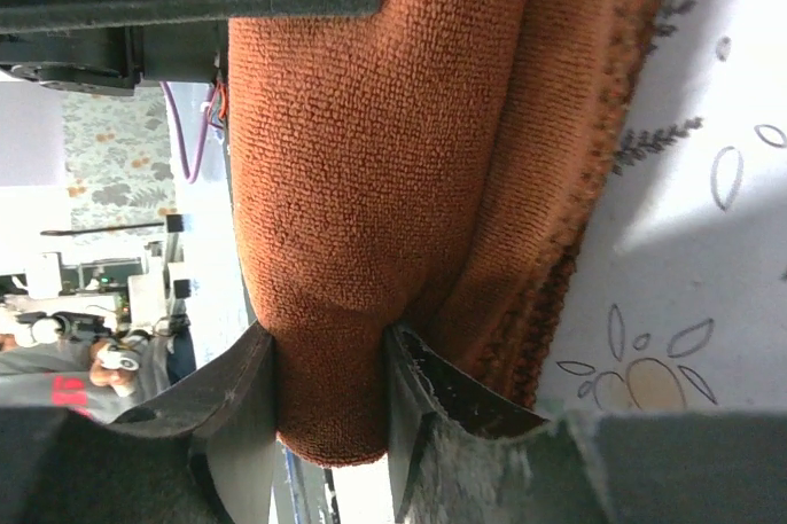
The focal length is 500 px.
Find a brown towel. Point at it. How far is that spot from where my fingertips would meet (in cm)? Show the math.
Where the fingertips would meet: pixel (333, 316), depth ≈ 14.9 cm
Brown towel: pixel (427, 115), depth ≈ 9.1 cm
Ahead = object depth − fingertip depth = 9.1 − 14.9 = -5.8 cm
Right of the fingertips ≈ 1.8 cm
Down from the fingertips ≈ -4.4 cm
Straight-line distance = √(ahead² + right² + down²) = √((-5.8)² + 1.8² + (-4.4)²) = 7.5 cm
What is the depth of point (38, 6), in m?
0.08
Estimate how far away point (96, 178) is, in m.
2.08
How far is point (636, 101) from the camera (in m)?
0.09
